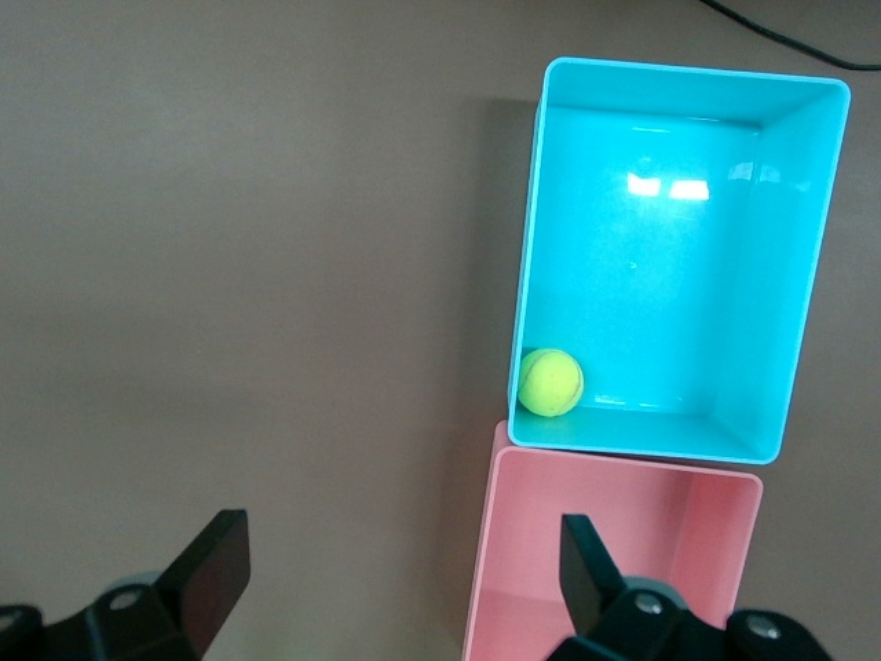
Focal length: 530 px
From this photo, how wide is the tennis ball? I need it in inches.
2.4 inches
